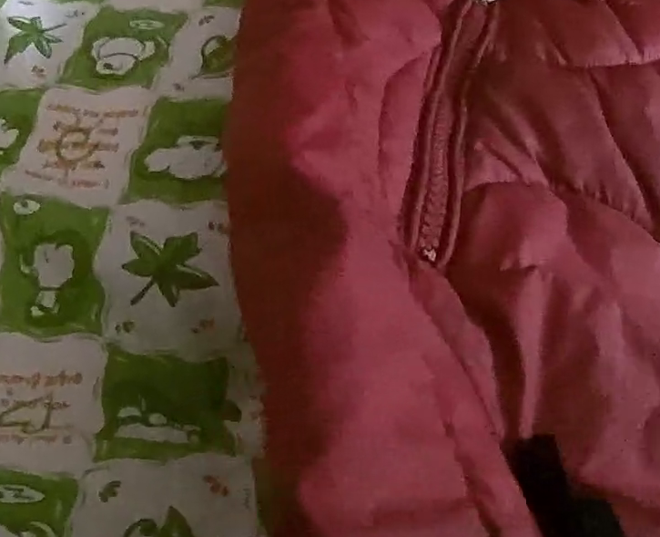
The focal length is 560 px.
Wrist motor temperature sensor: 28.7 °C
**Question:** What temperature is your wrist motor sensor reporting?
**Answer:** My wrist motor sensor reads 28.7 °C.

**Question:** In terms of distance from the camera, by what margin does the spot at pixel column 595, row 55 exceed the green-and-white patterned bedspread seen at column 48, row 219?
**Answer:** 1.3 inches

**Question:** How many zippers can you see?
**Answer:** I can see one zipper.

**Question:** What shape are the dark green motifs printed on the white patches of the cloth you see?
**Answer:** Pointed, star-like leaves

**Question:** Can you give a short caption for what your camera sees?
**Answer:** Puffy garment on patterned fabric

